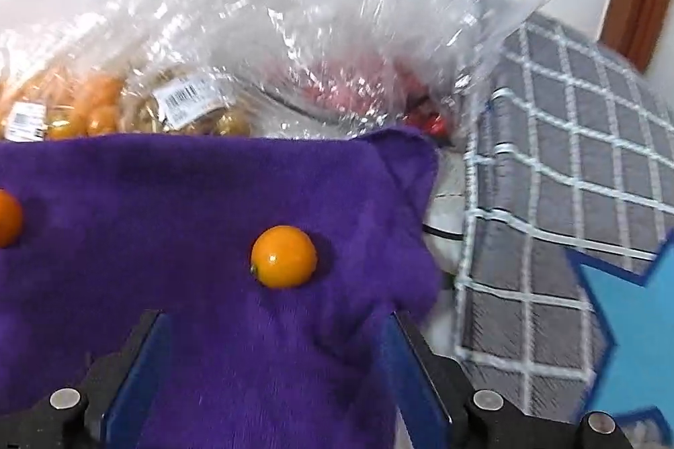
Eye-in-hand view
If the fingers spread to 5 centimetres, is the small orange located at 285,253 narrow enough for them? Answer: Yes
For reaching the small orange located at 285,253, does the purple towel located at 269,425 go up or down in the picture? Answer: Up
